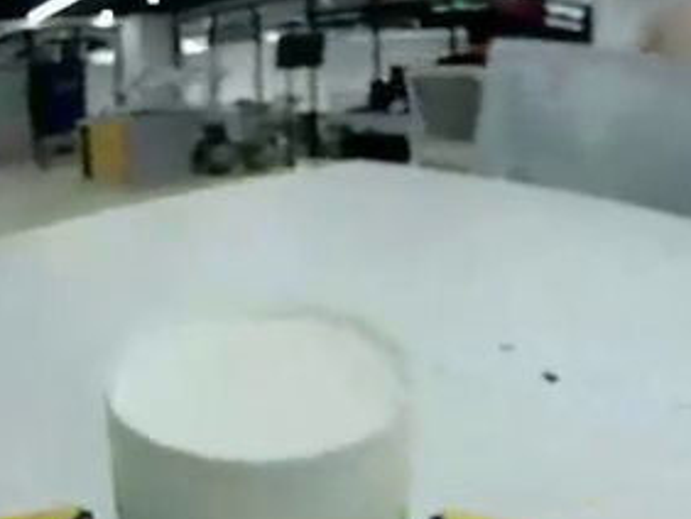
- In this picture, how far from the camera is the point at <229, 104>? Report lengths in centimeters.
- 529.8 cm
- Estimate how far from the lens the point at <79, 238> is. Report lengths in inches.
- 18.0 in
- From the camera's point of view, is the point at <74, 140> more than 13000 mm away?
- no
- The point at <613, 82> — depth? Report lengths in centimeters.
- 74.4 cm
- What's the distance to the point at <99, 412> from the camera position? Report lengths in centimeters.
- 19.4 cm
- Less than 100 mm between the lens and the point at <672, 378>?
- no
